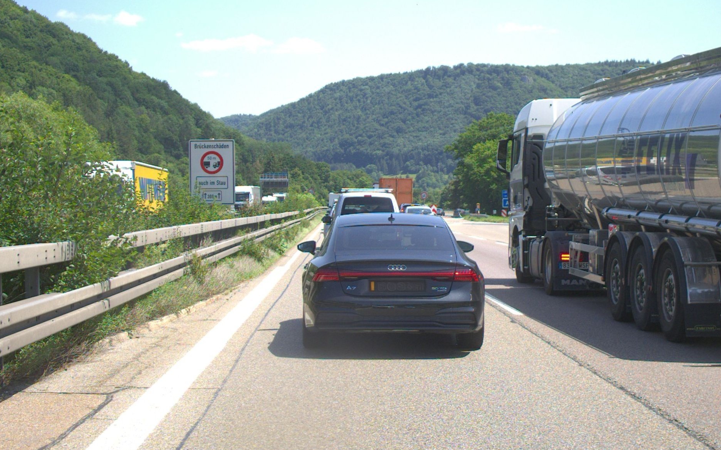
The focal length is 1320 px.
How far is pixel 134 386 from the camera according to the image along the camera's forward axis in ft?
36.5

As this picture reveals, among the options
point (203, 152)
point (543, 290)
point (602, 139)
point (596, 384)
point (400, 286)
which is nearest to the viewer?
point (596, 384)

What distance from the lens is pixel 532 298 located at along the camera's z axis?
21.7m

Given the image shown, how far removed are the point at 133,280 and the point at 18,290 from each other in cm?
226

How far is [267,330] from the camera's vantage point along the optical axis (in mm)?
16248

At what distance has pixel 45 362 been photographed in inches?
428

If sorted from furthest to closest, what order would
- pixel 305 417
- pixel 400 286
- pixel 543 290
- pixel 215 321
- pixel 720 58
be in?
pixel 543 290 > pixel 215 321 > pixel 720 58 > pixel 400 286 > pixel 305 417

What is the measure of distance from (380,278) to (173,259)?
5796 millimetres

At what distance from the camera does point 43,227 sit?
1181cm

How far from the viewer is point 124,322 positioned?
13.6 metres

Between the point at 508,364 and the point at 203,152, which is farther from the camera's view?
the point at 203,152

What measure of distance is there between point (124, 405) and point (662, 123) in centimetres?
870

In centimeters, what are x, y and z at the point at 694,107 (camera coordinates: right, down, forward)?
(379, -132, 1500)

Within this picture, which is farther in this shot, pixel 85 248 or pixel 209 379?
pixel 85 248

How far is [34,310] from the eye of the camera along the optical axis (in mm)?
10653

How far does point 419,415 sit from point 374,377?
2.12m

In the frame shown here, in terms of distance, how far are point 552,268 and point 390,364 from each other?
1076cm

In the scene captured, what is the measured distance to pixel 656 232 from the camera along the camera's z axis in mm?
18196

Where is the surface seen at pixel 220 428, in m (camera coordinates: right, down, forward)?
(-0.98, 1.40, 9.21)

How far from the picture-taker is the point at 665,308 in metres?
15.5

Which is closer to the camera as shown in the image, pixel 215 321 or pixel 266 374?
pixel 266 374

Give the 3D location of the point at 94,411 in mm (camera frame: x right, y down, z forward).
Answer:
(-1954, 1364, 9724)

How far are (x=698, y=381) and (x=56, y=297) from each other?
5.82 meters
